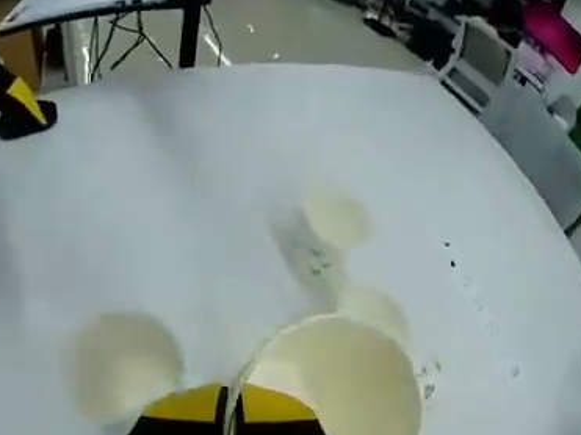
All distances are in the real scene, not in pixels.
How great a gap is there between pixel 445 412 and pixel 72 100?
0.68 metres

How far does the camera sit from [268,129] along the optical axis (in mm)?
493

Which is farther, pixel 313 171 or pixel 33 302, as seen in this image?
pixel 313 171

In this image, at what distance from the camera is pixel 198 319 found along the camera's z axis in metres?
0.29

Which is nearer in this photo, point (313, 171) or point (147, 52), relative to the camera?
point (313, 171)

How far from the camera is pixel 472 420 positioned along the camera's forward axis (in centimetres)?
31.0

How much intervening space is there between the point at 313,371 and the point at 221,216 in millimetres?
255

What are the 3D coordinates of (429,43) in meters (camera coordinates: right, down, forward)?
(1.709, -1.985, 3.193)

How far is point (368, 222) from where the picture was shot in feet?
1.04

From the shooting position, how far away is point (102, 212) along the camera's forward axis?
317 millimetres

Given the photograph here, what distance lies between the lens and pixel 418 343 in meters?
0.35

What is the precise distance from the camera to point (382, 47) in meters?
3.22

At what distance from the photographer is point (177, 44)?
201.8 cm

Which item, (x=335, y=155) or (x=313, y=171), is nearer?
(x=313, y=171)

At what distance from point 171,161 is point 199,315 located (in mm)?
204

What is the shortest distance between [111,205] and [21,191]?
0.409 ft

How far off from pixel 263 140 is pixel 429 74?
342.4cm

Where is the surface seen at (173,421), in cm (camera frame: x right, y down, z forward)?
(-3.2, 6.2, 8.0)

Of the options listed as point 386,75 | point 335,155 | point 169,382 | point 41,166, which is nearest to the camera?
point 169,382

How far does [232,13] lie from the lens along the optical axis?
103.56 inches

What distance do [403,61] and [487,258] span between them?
10.805 feet

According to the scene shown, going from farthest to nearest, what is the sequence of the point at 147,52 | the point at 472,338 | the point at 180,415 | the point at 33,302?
the point at 147,52, the point at 472,338, the point at 33,302, the point at 180,415

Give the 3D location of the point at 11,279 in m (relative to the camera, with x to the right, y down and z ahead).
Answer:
(-0.273, 0.063, 0.235)
